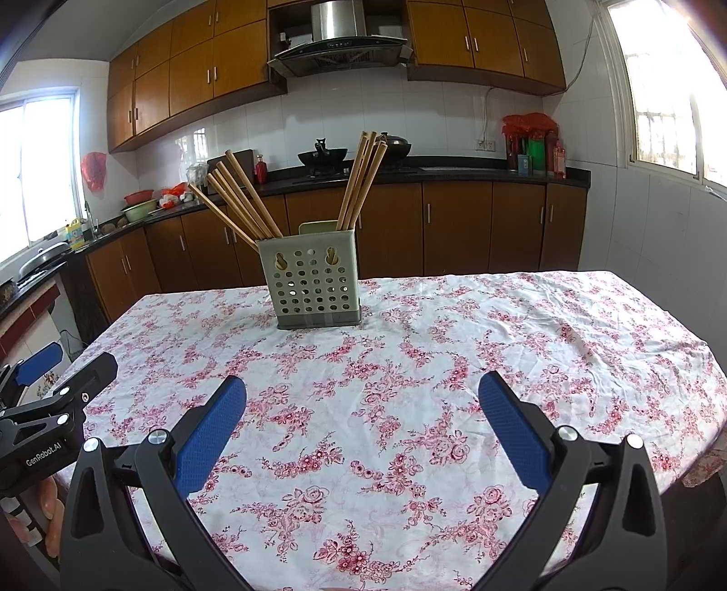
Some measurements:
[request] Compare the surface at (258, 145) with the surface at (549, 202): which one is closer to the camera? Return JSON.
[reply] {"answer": "surface at (549, 202)"}
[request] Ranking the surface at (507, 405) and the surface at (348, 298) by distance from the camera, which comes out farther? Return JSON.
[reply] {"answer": "surface at (348, 298)"}
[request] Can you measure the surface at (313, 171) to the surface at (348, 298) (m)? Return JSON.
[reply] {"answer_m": 1.48}
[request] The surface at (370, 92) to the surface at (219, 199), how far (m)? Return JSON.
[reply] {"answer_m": 1.28}
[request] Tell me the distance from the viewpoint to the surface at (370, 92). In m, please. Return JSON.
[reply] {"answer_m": 1.62}
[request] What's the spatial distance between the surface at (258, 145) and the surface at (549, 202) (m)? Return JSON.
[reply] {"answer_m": 2.05}
